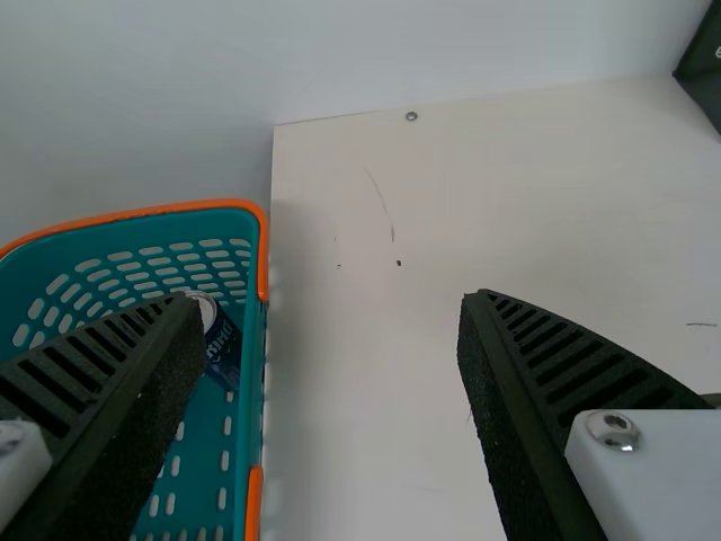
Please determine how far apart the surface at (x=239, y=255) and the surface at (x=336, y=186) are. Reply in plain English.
12.9 cm or so.
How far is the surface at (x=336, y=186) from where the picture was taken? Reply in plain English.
I'd say 48.3 cm.
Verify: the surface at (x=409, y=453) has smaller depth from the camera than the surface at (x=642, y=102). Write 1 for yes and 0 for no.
1
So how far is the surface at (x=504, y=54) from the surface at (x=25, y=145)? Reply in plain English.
Close to 58.3 cm.
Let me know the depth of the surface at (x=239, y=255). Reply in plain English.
It's 47.8 cm away.
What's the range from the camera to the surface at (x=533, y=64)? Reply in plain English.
It's 50.2 cm away.
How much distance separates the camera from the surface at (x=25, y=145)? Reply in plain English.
It's about 53.6 cm away.
